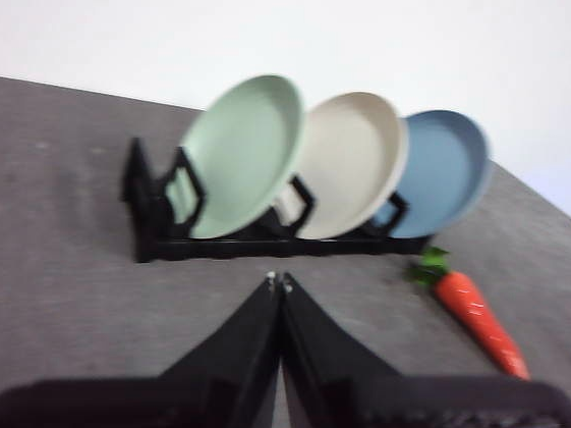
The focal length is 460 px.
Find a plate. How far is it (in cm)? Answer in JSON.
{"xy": [445, 179], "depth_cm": 63.6}
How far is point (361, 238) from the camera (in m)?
0.61
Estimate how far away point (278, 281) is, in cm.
12.5
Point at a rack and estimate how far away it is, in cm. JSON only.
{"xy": [162, 237], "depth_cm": 47.3}
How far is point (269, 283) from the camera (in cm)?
12.3
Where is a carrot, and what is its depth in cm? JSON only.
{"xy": [456, 290], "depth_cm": 54.8}
